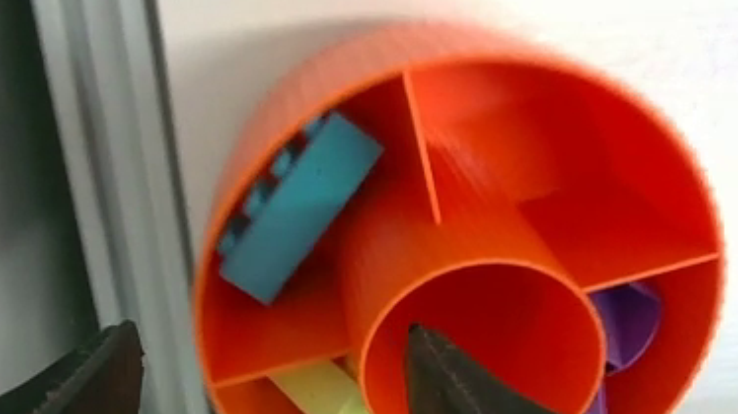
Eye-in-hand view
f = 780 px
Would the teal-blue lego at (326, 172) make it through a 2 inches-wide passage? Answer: Yes.
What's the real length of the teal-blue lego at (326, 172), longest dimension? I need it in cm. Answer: 6.3 centimeters.
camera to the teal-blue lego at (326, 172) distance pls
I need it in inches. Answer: 9.2 inches.
